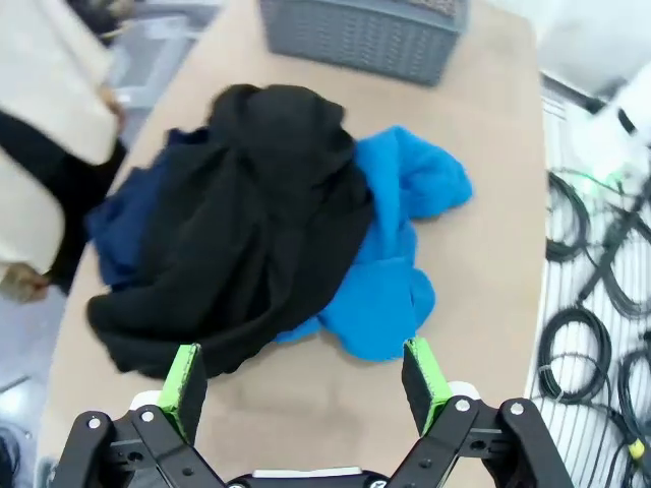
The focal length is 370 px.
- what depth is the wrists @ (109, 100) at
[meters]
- 0.621 m
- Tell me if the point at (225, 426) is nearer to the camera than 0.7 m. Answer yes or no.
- Yes
